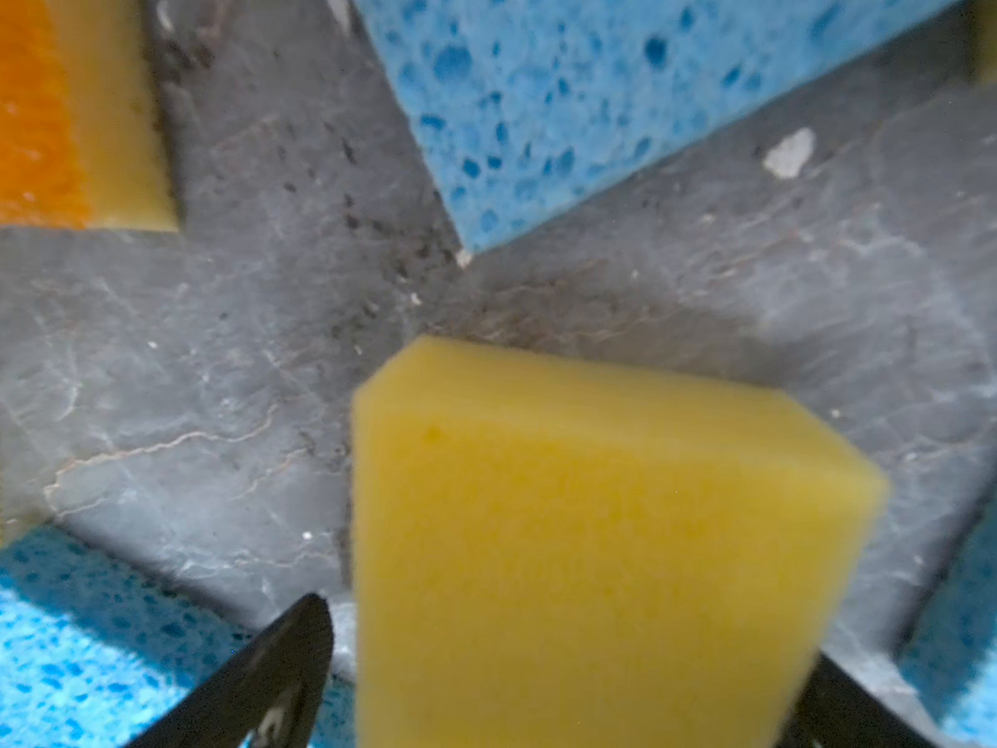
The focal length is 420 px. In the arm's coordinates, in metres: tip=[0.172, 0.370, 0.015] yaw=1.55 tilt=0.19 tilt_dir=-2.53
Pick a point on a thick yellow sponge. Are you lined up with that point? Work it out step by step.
Thick yellow sponge: pixel (62, 149)
Where the gripper would land: (531, 594)
Error right in the image ≈ -0.067 m
Error up in the image ≈ 0.088 m
Image right, in the arm's axes = (cos(yaw), sin(yaw)) = (cos(1.55), sin(1.55)) = (0.021, 1.000)
Image up, in the arm's axes = (-sin(yaw), cos(yaw)) = (-1.000, 0.021)
Move = error right × image right + error up × image up = -0.067 × (0.021, 1.000) + 0.088 × (-1.000, 0.021) = (-0.089, -0.065) m
Target = tip + move = (0.172, 0.370) + (-0.089, -0.065) = (0.083, 0.305) m
Distance to move = √((-0.089)² + (-0.065)²) = 0.110 m
Lined up (within 0.02 m)? 0.110 ≥ 0.02, so no
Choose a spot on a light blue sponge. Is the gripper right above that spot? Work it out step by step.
Light blue sponge: pixel (548, 95)
Where the gripper would land: (531, 594)
Error right in the image ≈ 0.004 m
Error up in the image ≈ 0.093 m
Image right, in the arm's axes = (cos(yaw), sin(yaw)) = (cos(1.55), sin(1.55)) = (0.021, 1.000)
Image up, in the arm's axes = (-sin(yaw), cos(yaw)) = (-1.000, 0.021)
Move = error right × image right + error up × image up = 0.004 × (0.021, 1.000) + 0.093 × (-1.000, 0.021) = (-0.093, 0.006) m
Target = tip + move = (0.172, 0.370) + (-0.093, 0.006) = (0.079, 0.376) m
Distance to move = √((-0.093)² + 0.006²) = 0.093 m
Lined up (within 0.02 m)? 0.093 ≥ 0.02, so no
